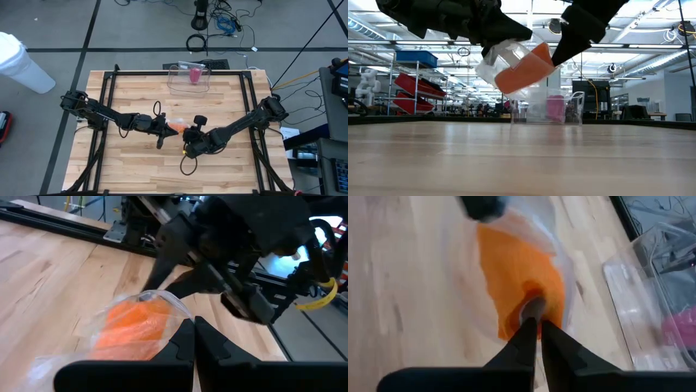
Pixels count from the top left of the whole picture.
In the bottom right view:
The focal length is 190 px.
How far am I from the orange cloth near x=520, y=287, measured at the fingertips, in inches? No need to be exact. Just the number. 1
